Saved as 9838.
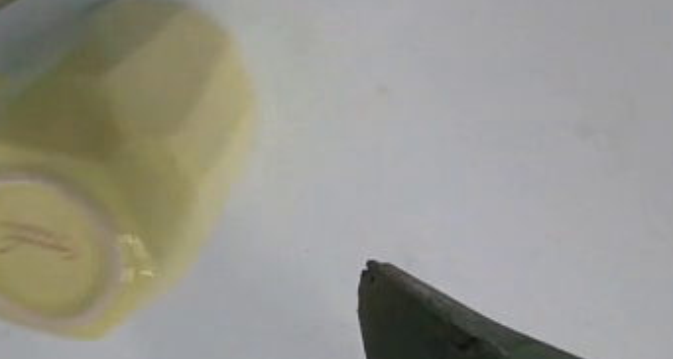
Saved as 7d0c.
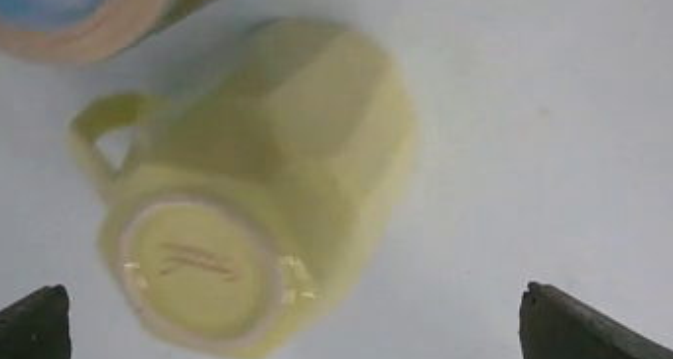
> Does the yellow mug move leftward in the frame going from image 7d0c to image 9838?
yes
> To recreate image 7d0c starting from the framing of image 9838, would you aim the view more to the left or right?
left
